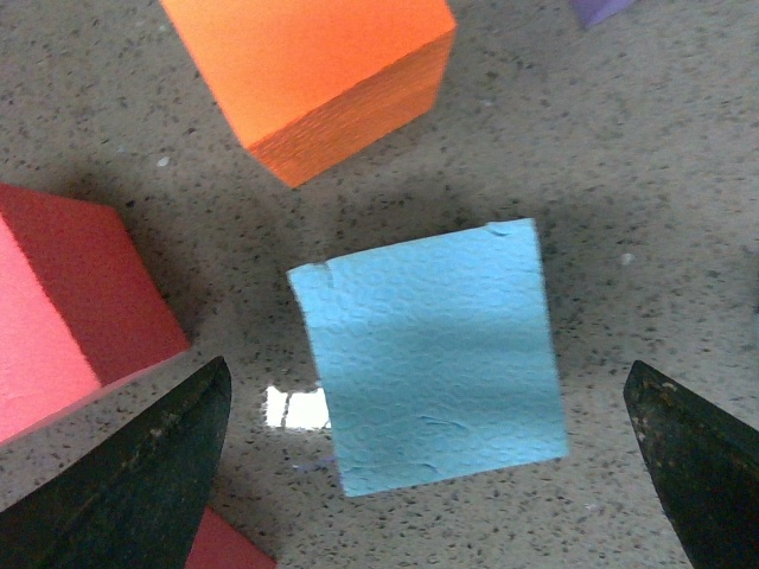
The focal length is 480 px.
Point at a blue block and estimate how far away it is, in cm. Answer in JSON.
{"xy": [431, 328], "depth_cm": 11.1}
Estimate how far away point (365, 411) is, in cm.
11.1
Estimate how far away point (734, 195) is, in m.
0.172
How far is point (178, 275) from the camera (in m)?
0.169
